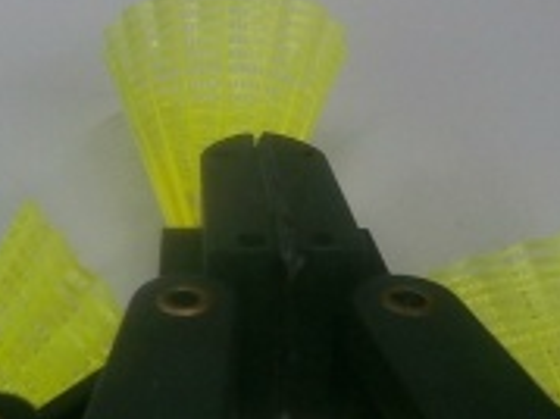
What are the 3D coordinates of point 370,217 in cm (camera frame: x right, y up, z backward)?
(2.6, -0.2, -20.6)

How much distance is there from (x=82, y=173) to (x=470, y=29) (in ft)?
0.538

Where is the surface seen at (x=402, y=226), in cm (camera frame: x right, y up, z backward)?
(3.5, -0.5, -20.8)

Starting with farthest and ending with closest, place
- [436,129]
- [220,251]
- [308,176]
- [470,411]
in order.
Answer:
[436,129] → [308,176] → [220,251] → [470,411]

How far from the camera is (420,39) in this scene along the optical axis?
25.9 centimetres

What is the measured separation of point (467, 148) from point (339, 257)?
0.157 m

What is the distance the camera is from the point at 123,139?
0.652ft

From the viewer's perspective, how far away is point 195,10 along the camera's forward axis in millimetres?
155

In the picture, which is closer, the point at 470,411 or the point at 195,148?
the point at 470,411

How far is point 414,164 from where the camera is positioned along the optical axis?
0.223m

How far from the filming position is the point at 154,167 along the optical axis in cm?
16.5

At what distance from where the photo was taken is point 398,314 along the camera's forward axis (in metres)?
0.075

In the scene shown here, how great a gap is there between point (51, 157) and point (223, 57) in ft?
0.210

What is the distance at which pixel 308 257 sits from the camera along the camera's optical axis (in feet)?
0.285

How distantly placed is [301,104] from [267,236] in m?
0.083

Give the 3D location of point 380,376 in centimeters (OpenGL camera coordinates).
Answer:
(0.9, -1.6, -7.0)

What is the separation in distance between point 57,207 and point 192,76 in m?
0.055

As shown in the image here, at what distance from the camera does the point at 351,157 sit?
0.713ft

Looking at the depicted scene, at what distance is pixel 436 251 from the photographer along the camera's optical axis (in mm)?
206

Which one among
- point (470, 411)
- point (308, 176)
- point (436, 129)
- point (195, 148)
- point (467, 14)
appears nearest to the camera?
point (470, 411)

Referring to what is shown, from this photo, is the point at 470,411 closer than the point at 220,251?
Yes

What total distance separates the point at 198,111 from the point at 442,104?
112mm

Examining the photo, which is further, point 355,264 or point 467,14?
point 467,14
